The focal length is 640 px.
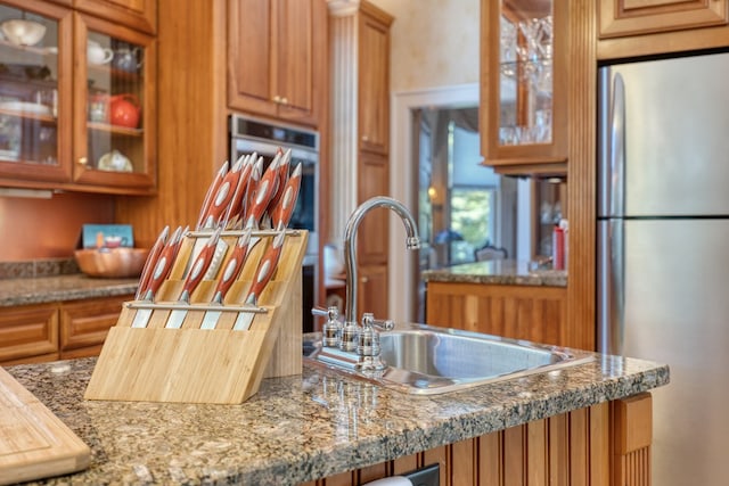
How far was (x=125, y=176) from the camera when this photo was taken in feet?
9.55

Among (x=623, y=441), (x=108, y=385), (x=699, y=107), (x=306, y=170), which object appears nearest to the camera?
(x=108, y=385)

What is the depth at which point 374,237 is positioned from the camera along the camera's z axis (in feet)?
14.9

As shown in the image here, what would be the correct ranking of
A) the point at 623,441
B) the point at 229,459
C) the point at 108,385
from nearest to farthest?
the point at 229,459 → the point at 108,385 → the point at 623,441

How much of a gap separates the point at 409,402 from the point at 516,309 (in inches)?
63.8

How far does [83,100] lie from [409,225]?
6.69 ft

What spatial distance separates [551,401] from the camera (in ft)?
3.12

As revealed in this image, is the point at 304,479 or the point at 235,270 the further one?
the point at 235,270

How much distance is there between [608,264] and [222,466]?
184cm

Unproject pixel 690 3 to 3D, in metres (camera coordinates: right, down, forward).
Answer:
(1.06, -0.78, 2.10)

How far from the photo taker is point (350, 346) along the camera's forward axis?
1.23 meters

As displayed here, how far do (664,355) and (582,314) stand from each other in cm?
29

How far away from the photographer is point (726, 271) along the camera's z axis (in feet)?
6.66

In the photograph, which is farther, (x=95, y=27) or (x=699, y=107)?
(x=95, y=27)

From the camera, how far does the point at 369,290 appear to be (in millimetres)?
4473

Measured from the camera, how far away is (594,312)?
225cm

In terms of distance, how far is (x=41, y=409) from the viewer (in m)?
0.79

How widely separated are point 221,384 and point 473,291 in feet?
5.79

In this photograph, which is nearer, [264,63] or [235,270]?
[235,270]

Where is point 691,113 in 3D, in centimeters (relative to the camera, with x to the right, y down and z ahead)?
(106, -42, 209)

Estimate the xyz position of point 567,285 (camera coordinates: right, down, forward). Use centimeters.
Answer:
(73, 15, 231)

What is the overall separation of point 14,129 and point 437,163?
3.11 metres

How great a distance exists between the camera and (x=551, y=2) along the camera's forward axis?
244 centimetres
